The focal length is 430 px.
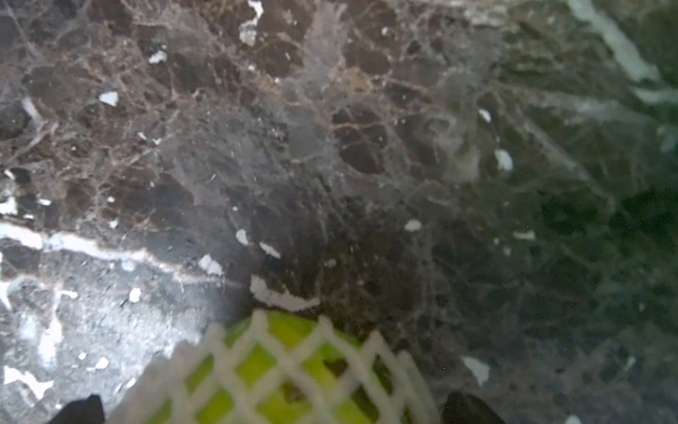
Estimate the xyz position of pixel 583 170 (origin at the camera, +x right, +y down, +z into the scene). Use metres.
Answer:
(0.063, -0.011, 0.126)

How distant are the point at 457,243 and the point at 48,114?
5.21 inches

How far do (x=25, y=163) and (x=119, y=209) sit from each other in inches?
1.46

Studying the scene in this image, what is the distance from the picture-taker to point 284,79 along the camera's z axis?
124 mm

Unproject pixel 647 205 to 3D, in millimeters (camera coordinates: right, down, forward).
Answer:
(78, -2, 127)

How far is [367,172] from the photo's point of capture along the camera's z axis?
0.416 ft

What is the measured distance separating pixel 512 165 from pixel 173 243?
0.330ft

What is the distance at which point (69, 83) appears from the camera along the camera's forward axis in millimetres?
125

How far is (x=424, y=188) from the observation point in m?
0.127

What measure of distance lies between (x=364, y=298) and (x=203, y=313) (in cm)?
5.0

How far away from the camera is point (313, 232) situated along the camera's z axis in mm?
129

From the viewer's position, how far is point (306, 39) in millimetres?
123

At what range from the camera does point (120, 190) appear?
0.421 ft

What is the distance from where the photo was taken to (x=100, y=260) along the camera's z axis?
0.130 m

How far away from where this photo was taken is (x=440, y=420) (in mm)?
107

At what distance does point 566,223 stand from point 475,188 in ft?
0.079

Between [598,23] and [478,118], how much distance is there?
3.7cm

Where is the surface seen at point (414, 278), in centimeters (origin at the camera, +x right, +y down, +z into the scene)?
(2.0, 1.7, 13.0)
